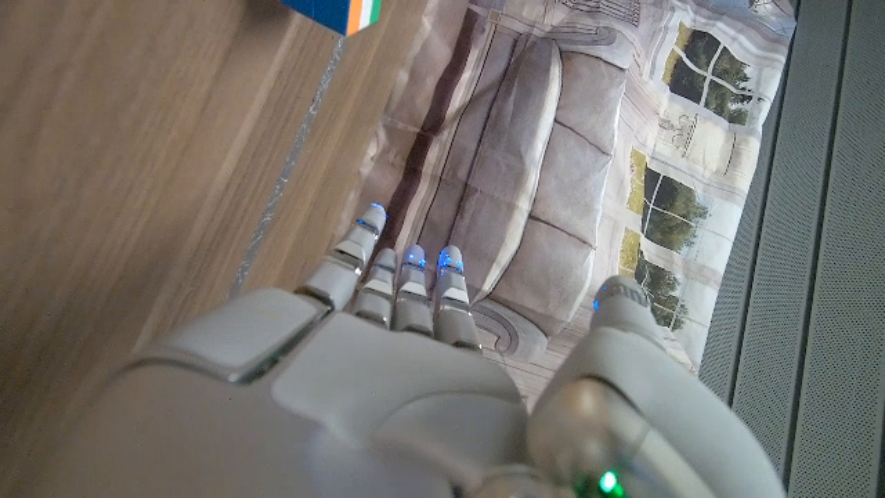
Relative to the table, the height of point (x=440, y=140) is 0.115 meters.
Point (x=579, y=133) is 0.352 meters above the table.
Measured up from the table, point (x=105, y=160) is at 0.000 meters.
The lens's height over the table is 0.127 meters.
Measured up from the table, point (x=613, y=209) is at 0.470 meters.
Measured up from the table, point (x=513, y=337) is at 0.368 meters.
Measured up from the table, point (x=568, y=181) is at 0.361 meters.
